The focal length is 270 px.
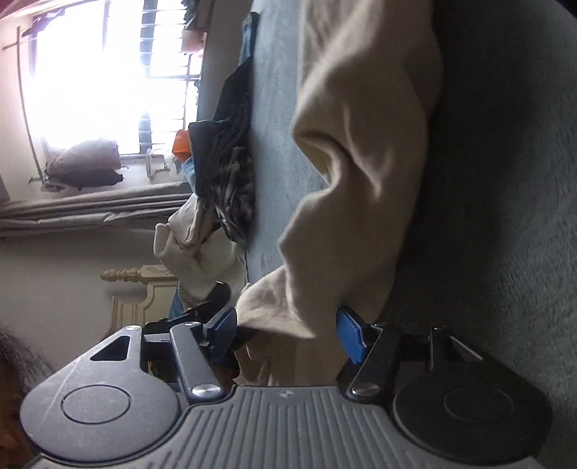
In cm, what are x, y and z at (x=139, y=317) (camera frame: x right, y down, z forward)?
(-89.9, 49.1, 142.0)

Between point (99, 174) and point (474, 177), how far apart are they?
7.765 feet

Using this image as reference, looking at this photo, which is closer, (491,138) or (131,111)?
(491,138)

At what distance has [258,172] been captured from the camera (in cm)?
50.5

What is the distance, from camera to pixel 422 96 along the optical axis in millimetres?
114

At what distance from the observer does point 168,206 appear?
172.4cm

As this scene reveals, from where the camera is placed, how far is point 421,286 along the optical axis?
13.4 cm

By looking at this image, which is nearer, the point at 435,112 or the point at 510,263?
the point at 510,263

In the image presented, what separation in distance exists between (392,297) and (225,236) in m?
0.585

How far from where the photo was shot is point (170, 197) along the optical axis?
1753mm

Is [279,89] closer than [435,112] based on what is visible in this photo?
No

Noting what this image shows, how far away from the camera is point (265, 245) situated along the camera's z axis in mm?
456

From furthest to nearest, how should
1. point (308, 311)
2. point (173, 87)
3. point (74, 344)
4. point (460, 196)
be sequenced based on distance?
point (173, 87) → point (74, 344) → point (308, 311) → point (460, 196)

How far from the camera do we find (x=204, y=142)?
612 millimetres

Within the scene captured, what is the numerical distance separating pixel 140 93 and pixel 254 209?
2183mm

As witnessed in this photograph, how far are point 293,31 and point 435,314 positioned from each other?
0.372m

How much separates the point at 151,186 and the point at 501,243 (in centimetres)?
202.5

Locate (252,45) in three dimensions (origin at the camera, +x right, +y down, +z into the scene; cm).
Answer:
(-8.5, -46.1, 54.3)

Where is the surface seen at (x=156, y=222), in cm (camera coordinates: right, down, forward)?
(-92.5, -8.9, 176.3)

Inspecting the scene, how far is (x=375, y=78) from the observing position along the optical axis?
10.7 cm

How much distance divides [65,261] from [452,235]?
2.240 metres

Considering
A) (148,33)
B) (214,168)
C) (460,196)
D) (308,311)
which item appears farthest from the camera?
(148,33)

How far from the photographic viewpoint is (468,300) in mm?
103
